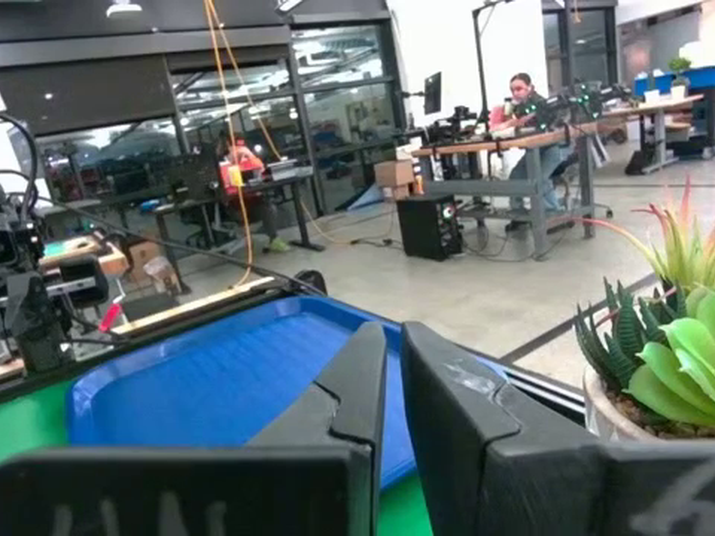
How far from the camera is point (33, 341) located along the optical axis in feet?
2.099

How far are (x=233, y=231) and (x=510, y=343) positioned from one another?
2642 mm

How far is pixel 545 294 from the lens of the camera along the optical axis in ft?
8.382

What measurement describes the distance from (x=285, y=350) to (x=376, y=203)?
4880 mm

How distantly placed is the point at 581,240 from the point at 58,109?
4.065 m

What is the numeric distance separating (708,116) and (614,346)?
4.745m

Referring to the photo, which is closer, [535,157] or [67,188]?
[535,157]

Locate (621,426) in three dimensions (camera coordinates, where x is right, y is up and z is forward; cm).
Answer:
(10.2, -6.1, 18.7)

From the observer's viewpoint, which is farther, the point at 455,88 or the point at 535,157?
the point at 455,88

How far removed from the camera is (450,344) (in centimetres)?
9.1

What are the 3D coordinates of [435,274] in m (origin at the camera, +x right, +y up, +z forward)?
(0.506, -0.043, 3.154)

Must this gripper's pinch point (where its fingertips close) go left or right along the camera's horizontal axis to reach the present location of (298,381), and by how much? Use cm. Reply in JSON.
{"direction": "left", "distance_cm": 7.5}

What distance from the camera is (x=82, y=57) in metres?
3.819

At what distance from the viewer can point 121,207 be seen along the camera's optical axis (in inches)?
159.67

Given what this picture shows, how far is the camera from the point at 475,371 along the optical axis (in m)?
0.080

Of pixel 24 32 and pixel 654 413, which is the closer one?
pixel 654 413

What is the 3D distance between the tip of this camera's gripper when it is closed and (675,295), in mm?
155

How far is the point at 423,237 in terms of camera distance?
347.4 centimetres

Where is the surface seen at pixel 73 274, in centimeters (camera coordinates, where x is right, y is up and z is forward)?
(-31.9, -0.8, 54.3)

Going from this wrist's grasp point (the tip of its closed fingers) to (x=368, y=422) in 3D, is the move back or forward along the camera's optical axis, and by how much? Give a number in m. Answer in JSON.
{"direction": "back", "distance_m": 0.045}

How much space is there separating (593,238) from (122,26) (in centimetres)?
398.1

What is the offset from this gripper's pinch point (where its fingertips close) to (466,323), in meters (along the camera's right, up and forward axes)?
(0.527, -0.256, 2.281)

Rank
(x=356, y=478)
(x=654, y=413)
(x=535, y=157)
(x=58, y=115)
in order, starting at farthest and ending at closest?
(x=58, y=115) > (x=535, y=157) > (x=654, y=413) > (x=356, y=478)

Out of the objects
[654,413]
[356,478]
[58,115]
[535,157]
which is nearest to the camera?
[356,478]

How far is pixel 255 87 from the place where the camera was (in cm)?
458.7

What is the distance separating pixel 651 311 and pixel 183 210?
3.843 m

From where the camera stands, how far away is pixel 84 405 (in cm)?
55.7
